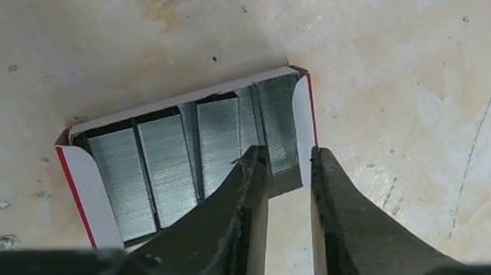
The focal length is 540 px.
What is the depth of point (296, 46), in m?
0.165
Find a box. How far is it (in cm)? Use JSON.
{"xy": [151, 157], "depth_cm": 15.2}
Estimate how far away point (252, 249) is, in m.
0.081
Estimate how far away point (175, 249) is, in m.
0.078
